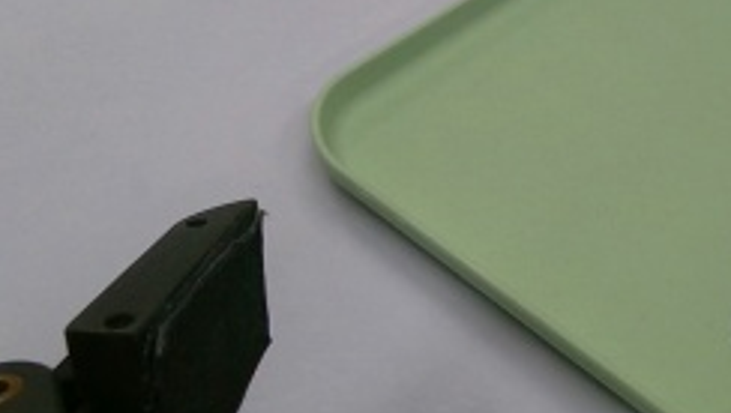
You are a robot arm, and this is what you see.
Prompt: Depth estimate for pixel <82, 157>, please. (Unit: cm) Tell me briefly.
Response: Somewhere near 22.9 cm.

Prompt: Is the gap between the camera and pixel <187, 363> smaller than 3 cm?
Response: no

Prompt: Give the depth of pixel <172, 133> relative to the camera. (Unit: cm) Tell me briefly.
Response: Approximately 23.7 cm.

